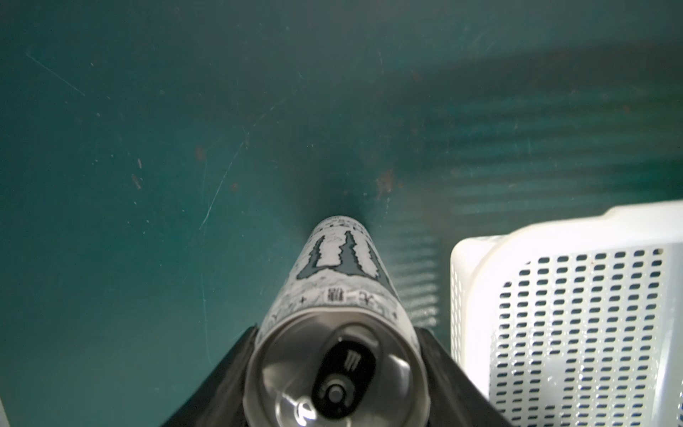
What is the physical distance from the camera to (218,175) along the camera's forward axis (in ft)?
0.665

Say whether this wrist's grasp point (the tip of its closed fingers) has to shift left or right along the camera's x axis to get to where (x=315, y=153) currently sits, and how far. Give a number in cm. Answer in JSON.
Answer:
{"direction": "left", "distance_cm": 1.9}

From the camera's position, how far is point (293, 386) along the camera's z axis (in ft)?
0.237

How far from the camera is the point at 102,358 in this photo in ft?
0.769

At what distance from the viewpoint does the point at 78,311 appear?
8.94 inches

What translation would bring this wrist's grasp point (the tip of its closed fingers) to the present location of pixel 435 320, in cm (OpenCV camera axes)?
(8.7, 4.5, 12.1)

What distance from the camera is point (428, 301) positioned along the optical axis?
0.214m

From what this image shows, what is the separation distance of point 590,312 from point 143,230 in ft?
1.314

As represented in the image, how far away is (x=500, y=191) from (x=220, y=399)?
220 millimetres

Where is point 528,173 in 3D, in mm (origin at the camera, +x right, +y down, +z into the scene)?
(154, -26, 193)

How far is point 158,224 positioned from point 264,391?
199 millimetres

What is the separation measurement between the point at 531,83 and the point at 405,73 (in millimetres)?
97

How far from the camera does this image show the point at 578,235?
10.3cm

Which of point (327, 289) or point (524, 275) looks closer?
point (327, 289)

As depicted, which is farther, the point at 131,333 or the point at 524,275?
the point at 131,333

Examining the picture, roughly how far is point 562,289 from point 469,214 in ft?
0.346

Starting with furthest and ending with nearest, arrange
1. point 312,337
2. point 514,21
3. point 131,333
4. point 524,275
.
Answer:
point 131,333, point 524,275, point 514,21, point 312,337

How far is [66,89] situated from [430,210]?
314 millimetres

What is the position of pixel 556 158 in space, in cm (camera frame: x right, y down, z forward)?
(17.5, -3.7, 19.1)

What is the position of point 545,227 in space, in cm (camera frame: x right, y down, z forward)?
(9.0, 0.8, 10.4)

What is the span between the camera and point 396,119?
0.626ft

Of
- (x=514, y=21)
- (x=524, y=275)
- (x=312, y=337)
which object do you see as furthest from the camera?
(x=524, y=275)

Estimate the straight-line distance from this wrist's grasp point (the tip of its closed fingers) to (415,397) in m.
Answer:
0.033

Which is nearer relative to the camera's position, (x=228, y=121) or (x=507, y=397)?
(x=228, y=121)

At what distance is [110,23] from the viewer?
185 mm

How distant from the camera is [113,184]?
0.677ft

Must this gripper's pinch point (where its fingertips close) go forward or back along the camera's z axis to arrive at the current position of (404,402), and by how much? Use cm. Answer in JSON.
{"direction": "back", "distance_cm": 2.3}
